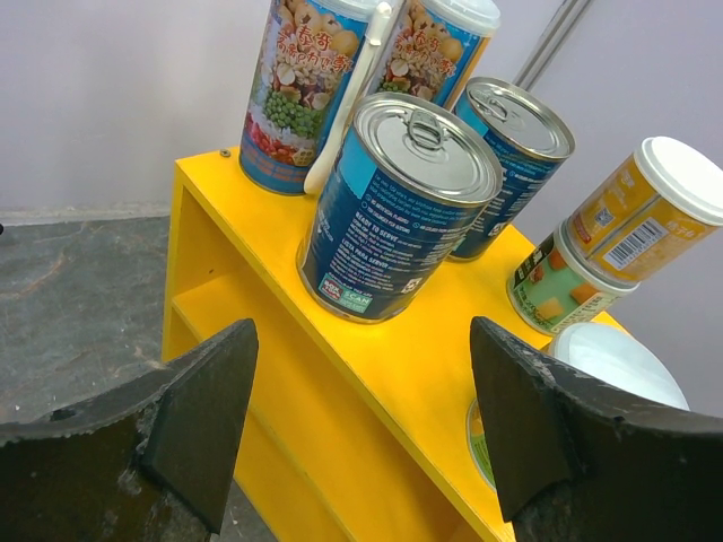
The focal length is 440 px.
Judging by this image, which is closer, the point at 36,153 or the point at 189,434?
the point at 189,434

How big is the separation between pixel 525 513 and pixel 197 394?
7.8 centimetres

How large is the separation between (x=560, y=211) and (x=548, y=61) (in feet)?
0.926

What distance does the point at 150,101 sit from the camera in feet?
1.813

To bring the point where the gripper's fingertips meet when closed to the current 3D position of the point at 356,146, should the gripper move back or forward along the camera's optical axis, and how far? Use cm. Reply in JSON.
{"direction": "forward", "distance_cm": 6.1}

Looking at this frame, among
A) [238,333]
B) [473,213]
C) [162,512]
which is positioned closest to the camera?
[162,512]

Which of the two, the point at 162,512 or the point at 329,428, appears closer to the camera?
the point at 162,512

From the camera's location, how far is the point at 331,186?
0.236 meters

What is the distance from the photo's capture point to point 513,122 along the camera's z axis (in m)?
0.298

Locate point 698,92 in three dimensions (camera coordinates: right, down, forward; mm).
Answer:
(490, -265, 647)

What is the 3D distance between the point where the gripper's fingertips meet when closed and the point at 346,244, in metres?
0.094

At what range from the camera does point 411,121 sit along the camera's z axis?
0.241 m

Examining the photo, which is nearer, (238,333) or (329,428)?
(238,333)

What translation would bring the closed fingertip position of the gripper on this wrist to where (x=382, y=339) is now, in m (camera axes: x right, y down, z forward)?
(0.011, 0.024, 0.130)

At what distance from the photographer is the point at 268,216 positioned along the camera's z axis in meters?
0.307

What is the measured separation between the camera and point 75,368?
51.9 cm

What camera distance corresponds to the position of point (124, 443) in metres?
0.067

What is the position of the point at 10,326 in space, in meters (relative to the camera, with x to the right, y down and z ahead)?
(-0.426, 0.067, 0.519)

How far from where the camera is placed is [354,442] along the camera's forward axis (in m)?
0.392

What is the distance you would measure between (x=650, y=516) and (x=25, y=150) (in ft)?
2.253

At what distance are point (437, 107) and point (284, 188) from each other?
0.124 metres

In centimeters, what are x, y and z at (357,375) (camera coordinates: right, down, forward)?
(-0.6, 6.1, 25.7)

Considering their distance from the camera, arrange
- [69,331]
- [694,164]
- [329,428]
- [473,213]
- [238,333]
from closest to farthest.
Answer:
[238,333]
[473,213]
[694,164]
[329,428]
[69,331]

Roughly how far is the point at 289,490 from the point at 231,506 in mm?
111

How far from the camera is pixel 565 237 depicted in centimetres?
30.1

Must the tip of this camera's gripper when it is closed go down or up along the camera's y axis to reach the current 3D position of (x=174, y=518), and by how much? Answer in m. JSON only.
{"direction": "down", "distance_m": 0.029}

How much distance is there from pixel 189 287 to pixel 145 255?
27.8 centimetres
